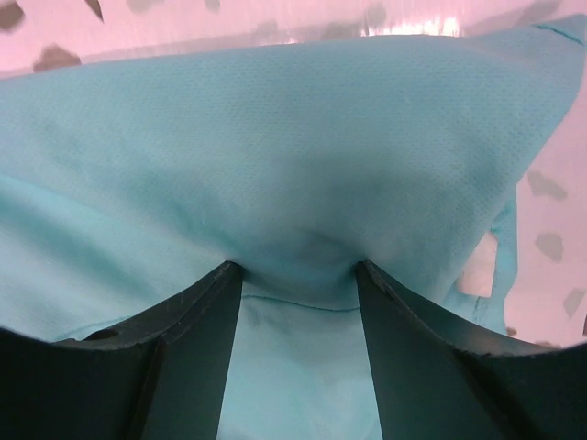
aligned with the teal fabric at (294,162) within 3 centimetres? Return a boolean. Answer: False
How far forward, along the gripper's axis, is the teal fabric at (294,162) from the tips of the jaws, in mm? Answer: 19 millimetres.
